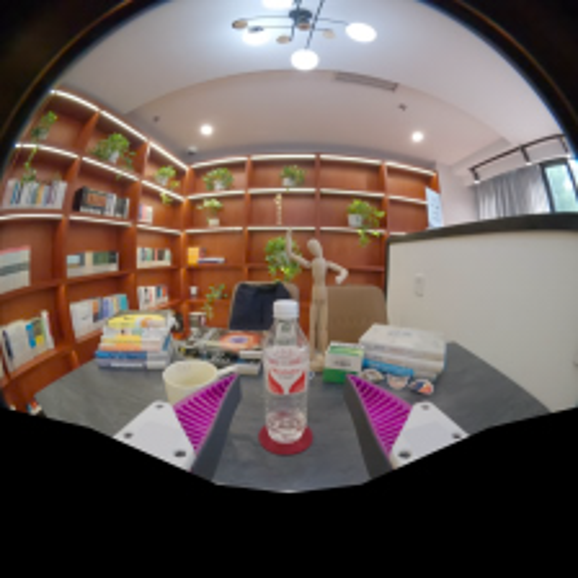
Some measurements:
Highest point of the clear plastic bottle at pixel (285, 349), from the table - 220 mm
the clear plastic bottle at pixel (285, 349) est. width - 56 mm
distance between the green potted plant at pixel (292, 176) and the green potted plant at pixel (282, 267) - 1010 mm
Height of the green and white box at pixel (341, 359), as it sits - 74 mm
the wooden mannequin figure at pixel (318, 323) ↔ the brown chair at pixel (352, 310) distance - 664 mm
